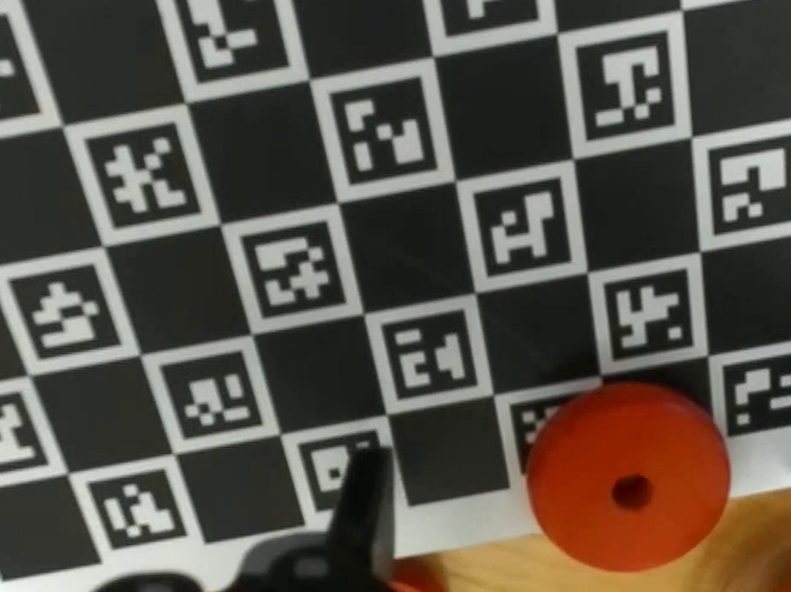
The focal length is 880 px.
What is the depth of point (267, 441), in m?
0.163
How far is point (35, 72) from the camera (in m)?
0.137
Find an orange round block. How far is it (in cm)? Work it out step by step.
Pixel: (631, 462)
Edge pixels: (535, 514), (722, 439)
Span in pixels = sqrt((722 - 535)**2 + (514 - 439)**2) = 201 px
Physical span ~ 3.6 cm
Depth = focal length * physical span / span in pixels = 880 * 3.6 / 201 = 15.8 cm
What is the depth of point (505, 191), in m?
0.149
